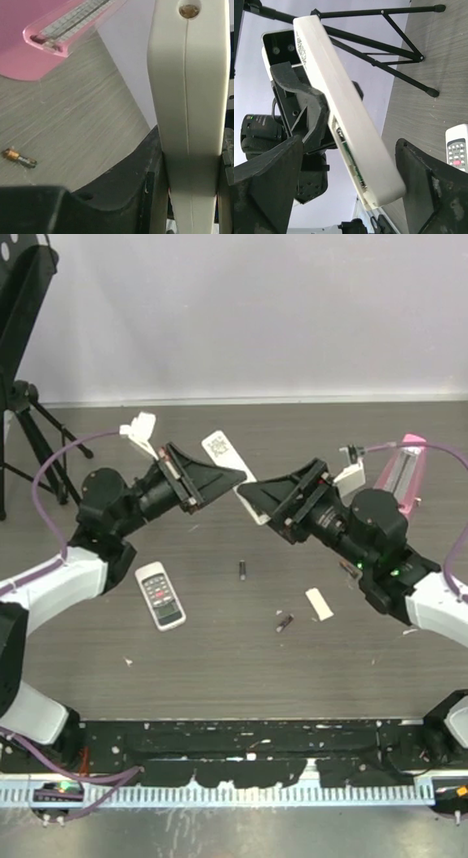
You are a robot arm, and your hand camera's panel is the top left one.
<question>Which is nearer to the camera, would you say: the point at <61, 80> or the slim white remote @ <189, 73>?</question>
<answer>The slim white remote @ <189, 73></answer>
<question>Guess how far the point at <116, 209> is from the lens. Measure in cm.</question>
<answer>Around 6.1 centimeters</answer>
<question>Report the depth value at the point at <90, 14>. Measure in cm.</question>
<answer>Around 44.2 centimeters</answer>
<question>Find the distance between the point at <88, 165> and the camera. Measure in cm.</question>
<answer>Around 55.8 centimeters</answer>
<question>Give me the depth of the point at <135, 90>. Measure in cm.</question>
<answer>Around 79.1 centimeters</answer>
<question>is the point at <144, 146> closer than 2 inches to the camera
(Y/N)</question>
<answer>N</answer>
